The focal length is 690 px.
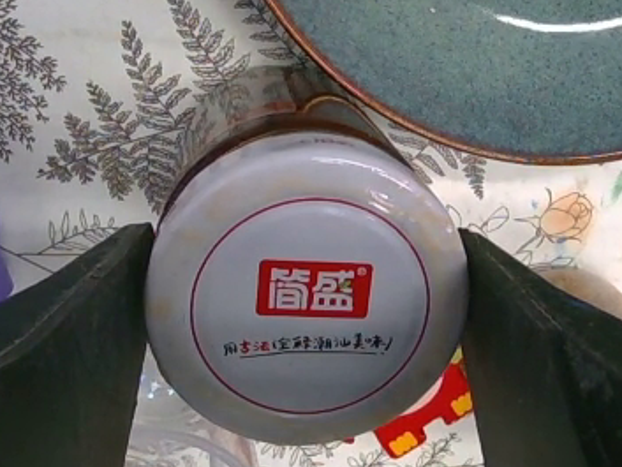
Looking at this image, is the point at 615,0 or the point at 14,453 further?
the point at 615,0

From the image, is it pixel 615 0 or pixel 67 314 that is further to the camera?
pixel 615 0

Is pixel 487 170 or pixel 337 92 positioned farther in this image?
pixel 487 170

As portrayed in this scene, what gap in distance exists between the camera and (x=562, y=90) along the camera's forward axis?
0.200 meters

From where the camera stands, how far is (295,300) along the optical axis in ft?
0.415

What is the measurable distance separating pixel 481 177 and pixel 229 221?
0.424 feet

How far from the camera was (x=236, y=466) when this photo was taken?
0.170 m

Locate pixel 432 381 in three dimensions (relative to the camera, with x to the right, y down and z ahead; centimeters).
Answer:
(2.3, 2.8, 13.5)

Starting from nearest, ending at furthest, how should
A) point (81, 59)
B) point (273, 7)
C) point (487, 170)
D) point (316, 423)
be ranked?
1. point (316, 423)
2. point (273, 7)
3. point (81, 59)
4. point (487, 170)

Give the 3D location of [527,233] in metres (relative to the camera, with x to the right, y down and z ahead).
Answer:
(0.074, 0.000, 0.238)

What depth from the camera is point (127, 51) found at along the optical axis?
199 millimetres

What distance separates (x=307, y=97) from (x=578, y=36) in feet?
0.278

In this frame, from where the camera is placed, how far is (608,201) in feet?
0.780

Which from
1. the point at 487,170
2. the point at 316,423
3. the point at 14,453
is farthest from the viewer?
the point at 487,170

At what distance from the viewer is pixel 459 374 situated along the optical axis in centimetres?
23.5

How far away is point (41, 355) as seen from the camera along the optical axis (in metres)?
0.088

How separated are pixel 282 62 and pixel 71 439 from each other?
0.445 feet

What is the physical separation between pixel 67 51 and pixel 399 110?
3.83 inches

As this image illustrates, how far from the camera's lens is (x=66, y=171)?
0.210 metres

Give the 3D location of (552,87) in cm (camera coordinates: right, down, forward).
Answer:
(7.1, -4.3, 20.0)

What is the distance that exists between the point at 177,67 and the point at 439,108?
0.256 feet

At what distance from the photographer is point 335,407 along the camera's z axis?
13.4 cm
